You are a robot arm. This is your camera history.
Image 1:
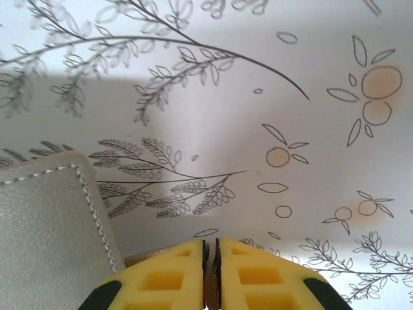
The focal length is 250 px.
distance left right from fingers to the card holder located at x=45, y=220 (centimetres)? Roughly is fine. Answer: Roughly 5cm left.
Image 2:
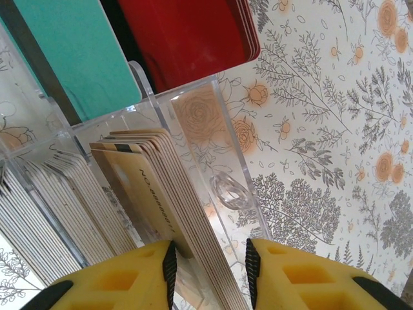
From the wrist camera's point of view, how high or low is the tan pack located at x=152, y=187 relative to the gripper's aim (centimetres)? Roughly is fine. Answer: A correction of 3cm up.
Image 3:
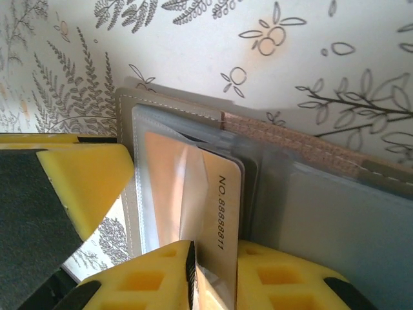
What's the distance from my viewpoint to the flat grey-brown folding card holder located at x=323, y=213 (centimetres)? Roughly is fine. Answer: It's about 7cm away.
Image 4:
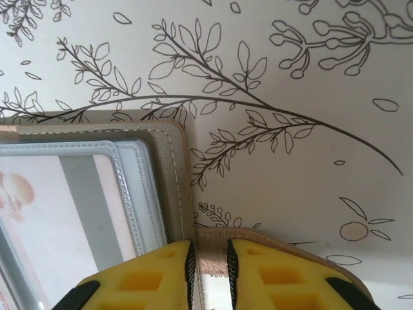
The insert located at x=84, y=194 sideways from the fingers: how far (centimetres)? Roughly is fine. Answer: It comes to 5cm left.
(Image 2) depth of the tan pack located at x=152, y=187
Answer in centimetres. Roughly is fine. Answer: It's roughly 8cm from the lens.
